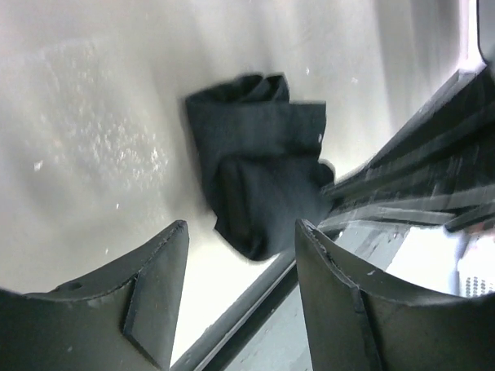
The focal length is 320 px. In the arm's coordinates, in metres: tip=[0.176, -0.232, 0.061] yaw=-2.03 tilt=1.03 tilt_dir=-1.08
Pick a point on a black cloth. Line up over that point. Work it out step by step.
Black cloth: pixel (258, 140)
Where the gripper would land: (178, 212)
Error right in the picture ≈ 0.040 m
Error up in the picture ≈ 0.042 m
Picture right, in the arm's axes = (cos(yaw), sin(yaw)) = (cos(-2.03), sin(-2.03)) = (-0.443, -0.896)
Picture up, in the arm's axes = (-sin(yaw), cos(yaw)) = (0.896, -0.443)
Move = error right · picture right + error up · picture up = 0.040 · (-0.443, -0.896) + 0.042 · (0.896, -0.443) = (0.020, -0.054) m
New position = tip + move = (0.176, -0.232) + (0.020, -0.054) = (0.196, -0.286) m
Distance to move = √(0.020² + (-0.054)²) = 0.058 m
Lined up before the move (within 0.02 m)? 0.058 ≥ 0.02, so no
